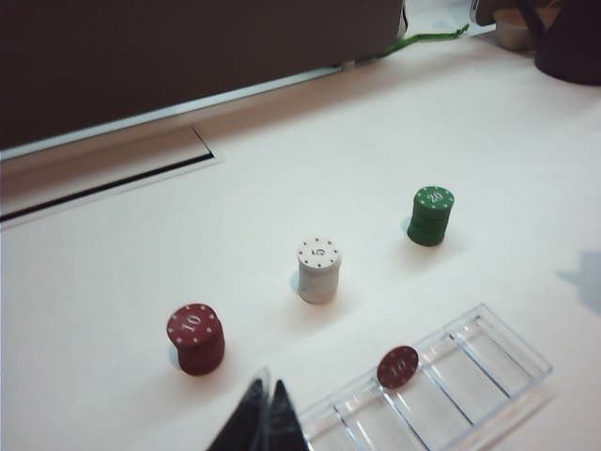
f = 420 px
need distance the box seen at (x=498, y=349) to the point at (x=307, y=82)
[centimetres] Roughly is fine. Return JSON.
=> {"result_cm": 55}
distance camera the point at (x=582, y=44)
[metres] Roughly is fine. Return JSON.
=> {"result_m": 0.72}
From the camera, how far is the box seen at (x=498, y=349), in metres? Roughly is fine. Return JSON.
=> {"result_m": 0.38}
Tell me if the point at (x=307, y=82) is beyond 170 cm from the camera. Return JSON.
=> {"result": false}
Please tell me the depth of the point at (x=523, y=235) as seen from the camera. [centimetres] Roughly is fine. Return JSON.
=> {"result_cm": 48}
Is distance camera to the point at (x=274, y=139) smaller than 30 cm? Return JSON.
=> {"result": false}
